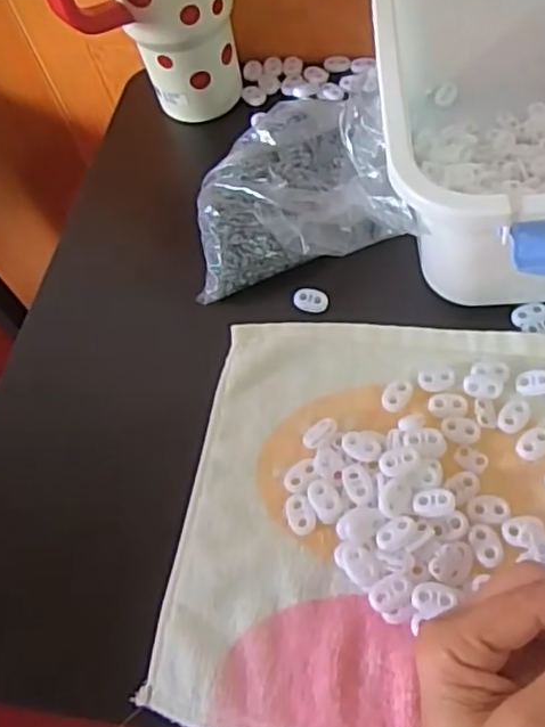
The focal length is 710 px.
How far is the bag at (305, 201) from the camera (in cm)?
47.5
